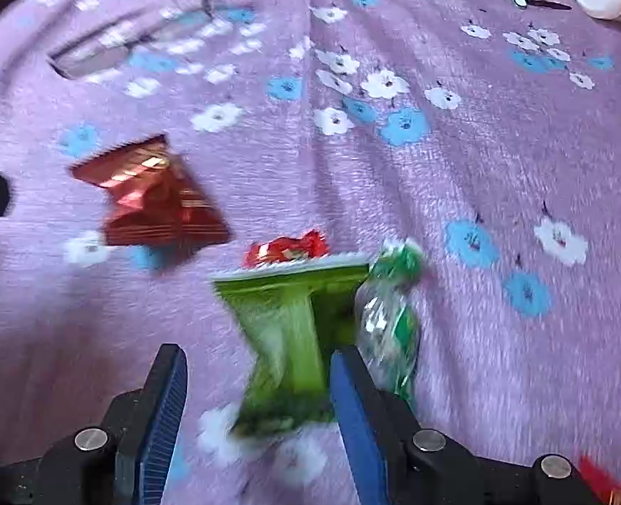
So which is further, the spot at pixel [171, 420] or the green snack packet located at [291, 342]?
green snack packet located at [291, 342]

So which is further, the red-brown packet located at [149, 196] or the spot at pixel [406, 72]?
spot at pixel [406, 72]

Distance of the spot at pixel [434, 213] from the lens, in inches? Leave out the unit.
7.3

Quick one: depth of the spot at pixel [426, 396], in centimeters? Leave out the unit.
14.7

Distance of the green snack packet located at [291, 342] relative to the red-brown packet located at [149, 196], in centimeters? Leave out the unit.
8.4

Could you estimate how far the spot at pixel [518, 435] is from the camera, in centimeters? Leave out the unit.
13.6

